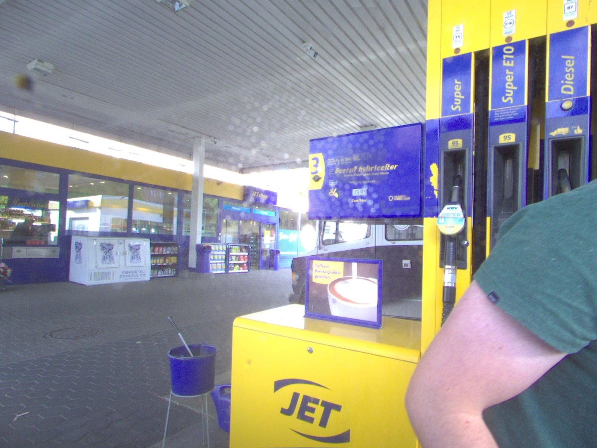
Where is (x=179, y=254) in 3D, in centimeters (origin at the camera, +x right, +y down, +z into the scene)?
(-396, 98, 1219)

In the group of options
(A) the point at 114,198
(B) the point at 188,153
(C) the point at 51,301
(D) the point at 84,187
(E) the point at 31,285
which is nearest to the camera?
(C) the point at 51,301

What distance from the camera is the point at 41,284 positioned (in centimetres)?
898

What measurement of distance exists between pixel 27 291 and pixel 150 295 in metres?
2.51

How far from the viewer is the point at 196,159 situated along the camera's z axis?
12606 mm

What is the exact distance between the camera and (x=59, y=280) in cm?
967

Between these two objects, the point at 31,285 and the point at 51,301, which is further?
the point at 31,285

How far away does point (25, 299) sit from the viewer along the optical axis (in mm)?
7355

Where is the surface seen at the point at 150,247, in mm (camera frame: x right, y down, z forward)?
(-4427, 672, 10996)

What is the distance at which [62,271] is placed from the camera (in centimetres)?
975

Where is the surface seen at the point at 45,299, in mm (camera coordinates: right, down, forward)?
(-5098, 1473, 7395)

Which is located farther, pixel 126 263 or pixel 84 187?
pixel 84 187

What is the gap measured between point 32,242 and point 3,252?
872mm

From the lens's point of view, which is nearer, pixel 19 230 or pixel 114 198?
pixel 19 230

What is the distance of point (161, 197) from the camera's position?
1551 centimetres

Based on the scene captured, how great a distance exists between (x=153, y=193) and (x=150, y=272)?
4.23m

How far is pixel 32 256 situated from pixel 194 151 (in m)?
5.58

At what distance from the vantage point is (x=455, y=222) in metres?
1.14

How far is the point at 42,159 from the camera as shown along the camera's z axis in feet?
30.5

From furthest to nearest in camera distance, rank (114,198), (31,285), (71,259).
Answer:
1. (114,198)
2. (71,259)
3. (31,285)

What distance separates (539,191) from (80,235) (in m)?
11.3

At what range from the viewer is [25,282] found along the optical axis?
906 cm

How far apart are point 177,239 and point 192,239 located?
2.16ft
